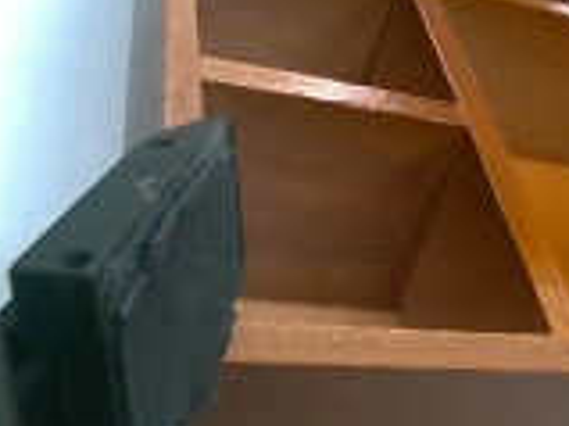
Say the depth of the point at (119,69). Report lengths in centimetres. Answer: 24.0 centimetres
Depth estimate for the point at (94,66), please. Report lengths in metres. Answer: 0.237 metres
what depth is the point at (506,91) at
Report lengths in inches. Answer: 9.2 inches
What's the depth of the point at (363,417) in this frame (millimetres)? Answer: 122 millimetres
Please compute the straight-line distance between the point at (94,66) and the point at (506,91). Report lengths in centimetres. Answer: 12.3 centimetres
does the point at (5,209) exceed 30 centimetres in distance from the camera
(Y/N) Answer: N
